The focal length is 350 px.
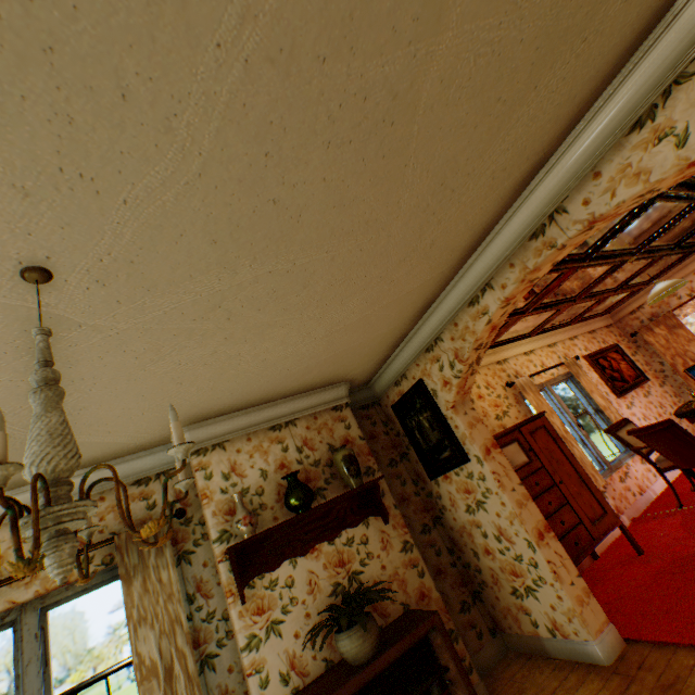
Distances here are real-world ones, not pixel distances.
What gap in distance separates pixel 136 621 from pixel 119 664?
2.89 feet

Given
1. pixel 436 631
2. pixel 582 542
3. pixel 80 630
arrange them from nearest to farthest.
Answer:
pixel 436 631, pixel 582 542, pixel 80 630

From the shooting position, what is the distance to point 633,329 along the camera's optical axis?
800 cm

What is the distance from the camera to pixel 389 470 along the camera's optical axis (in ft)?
14.0

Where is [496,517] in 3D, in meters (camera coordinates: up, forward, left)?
(-1.68, 3.43, -1.47)

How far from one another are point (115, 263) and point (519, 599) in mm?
4333

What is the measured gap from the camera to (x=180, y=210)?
1.52 metres

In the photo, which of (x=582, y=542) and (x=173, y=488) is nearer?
(x=173, y=488)

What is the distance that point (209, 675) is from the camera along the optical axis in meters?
2.78

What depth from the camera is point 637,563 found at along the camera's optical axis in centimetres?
394

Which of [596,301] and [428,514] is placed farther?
[596,301]

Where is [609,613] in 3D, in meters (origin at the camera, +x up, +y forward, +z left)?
(-2.54, 3.33, -2.51)

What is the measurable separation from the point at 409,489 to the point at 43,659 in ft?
11.5

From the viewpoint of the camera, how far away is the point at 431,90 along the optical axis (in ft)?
5.11

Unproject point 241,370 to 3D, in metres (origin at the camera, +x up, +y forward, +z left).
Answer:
(-0.20, 2.95, 0.90)

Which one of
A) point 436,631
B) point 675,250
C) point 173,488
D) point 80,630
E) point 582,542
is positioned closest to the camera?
point 436,631

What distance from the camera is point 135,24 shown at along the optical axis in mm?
994

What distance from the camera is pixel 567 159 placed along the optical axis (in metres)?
2.27

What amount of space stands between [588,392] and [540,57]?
619 centimetres

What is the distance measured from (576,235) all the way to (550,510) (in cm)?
311

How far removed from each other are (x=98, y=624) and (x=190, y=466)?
219ft

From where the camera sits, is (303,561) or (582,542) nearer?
(303,561)

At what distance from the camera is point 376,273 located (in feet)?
8.50
